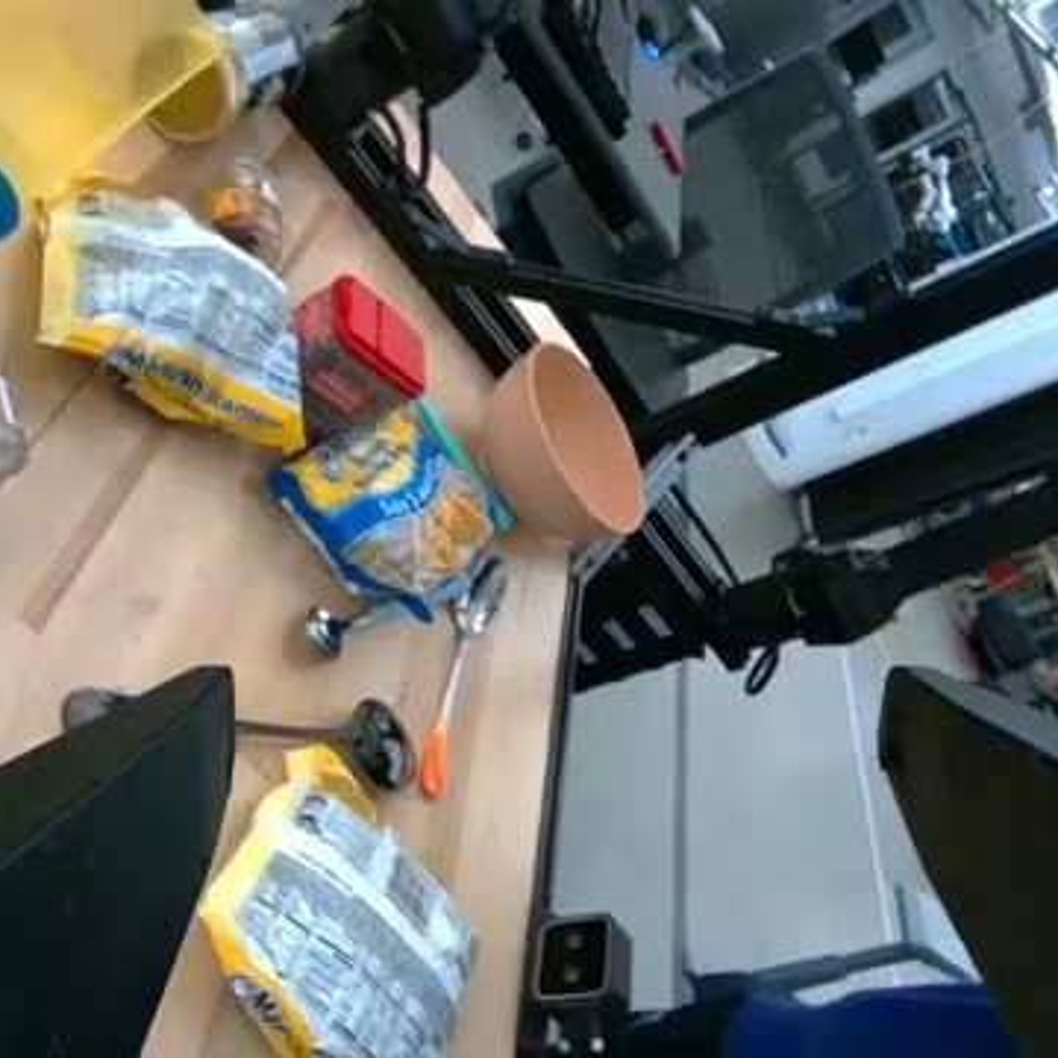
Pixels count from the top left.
After img = np.fliplr(img), which side of the spice jar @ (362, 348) is the ramen packet @ (160, 304) on, left or right? Answer: Right.
If the photo were cut vertically halfway between the ramen packet @ (160, 304) and the spice jar, would the ramen packet @ (160, 304) be on the left or right piece? Answer: Left.
